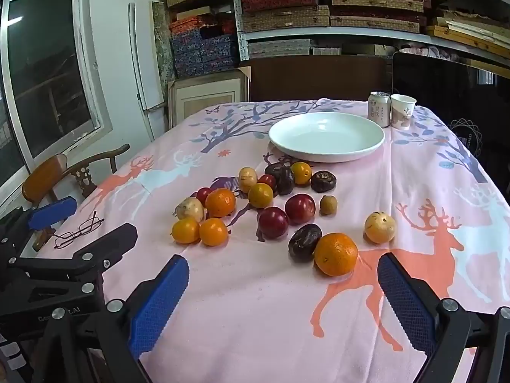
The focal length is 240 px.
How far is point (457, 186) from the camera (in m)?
0.338
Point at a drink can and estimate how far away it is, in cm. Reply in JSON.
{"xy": [379, 101], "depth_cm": 55.0}
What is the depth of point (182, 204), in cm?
31.9
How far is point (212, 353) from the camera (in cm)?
17.1
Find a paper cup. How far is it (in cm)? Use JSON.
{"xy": [402, 105], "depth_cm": 52.5}
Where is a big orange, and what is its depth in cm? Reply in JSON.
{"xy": [335, 254], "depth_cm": 22.7}
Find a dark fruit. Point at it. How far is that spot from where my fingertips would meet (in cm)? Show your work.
Where the fingertips would meet: at (286, 254), depth ≈ 12.9 cm
Dark fruit: at (301, 247), depth ≈ 24.9 cm
Ahead = object depth − fingertip depth = 24.9 − 12.9 = 12.0 cm
Right of the fingertips ≈ 1.7 cm
Down from the fingertips ≈ 2.6 cm
Straight-line distance = √(ahead² + right² + down²) = √(12.0² + 1.7² + 2.6²) = 12.4 cm
